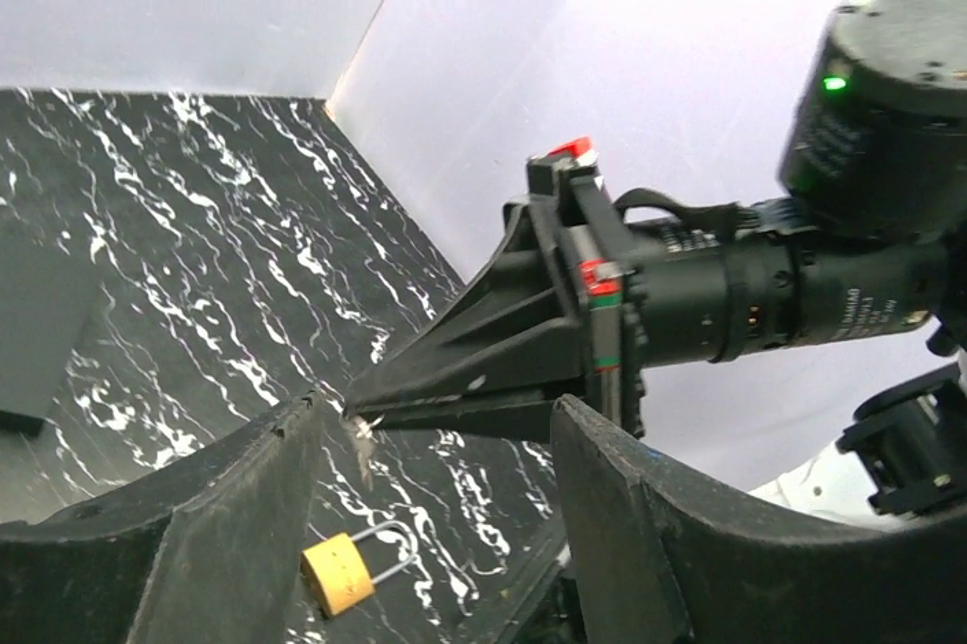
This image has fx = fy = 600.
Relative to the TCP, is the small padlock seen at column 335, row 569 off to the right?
no

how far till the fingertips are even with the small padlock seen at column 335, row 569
8.2 centimetres

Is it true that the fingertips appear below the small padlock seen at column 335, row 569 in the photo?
no

